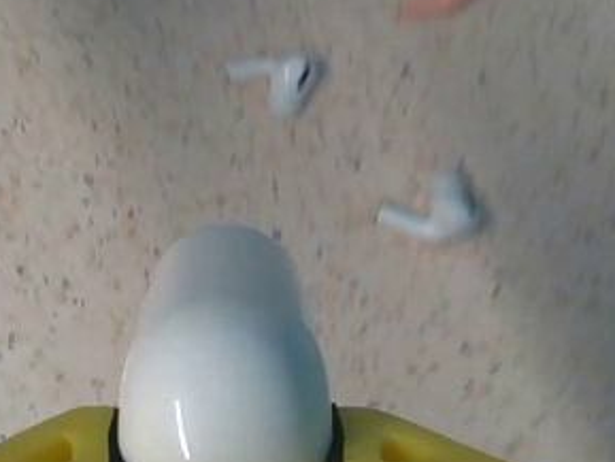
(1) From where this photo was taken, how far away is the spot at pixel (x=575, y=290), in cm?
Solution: The spot at pixel (x=575, y=290) has a depth from the camera of 27.9cm.
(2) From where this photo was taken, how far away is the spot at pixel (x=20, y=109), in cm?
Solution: The spot at pixel (x=20, y=109) has a depth from the camera of 30.0cm.
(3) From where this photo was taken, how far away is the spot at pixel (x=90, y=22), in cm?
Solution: The spot at pixel (x=90, y=22) has a depth from the camera of 30.6cm.
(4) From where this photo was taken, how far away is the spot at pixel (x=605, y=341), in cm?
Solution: The spot at pixel (x=605, y=341) has a depth from the camera of 27.5cm.
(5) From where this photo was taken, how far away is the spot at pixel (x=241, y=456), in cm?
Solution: The spot at pixel (x=241, y=456) has a depth from the camera of 7.7cm.
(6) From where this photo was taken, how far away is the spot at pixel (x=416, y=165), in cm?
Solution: The spot at pixel (x=416, y=165) has a depth from the camera of 29.0cm.
